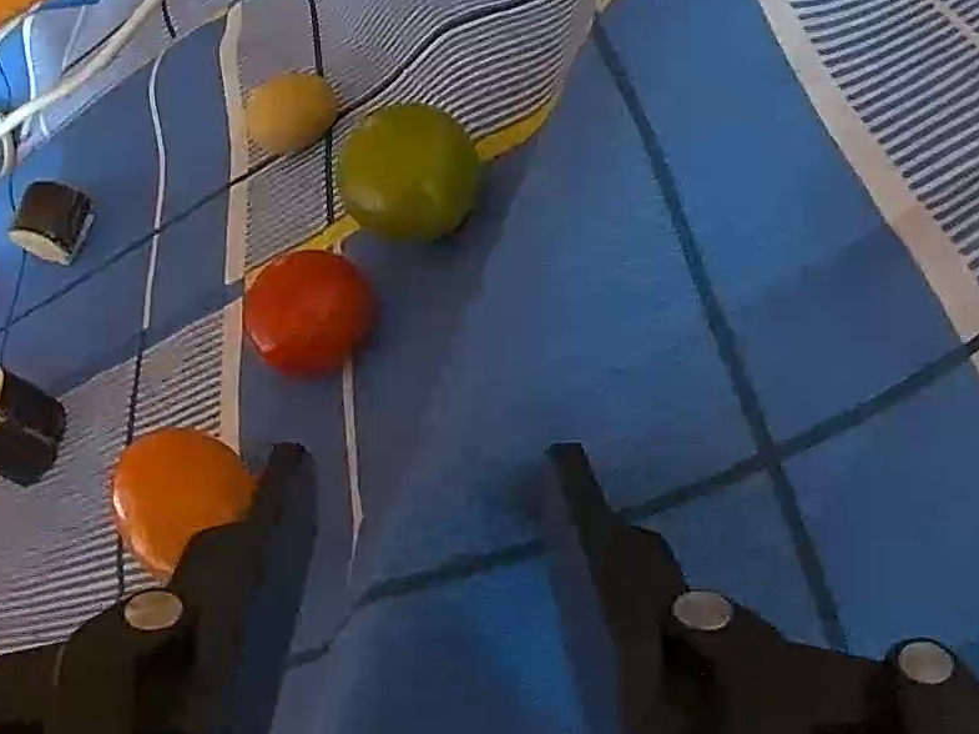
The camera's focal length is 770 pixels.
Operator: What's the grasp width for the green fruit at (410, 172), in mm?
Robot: roughly 33 millimetres
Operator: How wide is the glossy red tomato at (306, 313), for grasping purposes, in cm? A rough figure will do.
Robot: roughly 3 centimetres
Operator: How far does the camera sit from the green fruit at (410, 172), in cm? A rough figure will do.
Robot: roughly 17 centimetres
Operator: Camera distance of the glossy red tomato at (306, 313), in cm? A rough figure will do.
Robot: roughly 17 centimetres
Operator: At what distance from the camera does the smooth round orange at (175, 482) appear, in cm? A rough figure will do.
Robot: roughly 15 centimetres
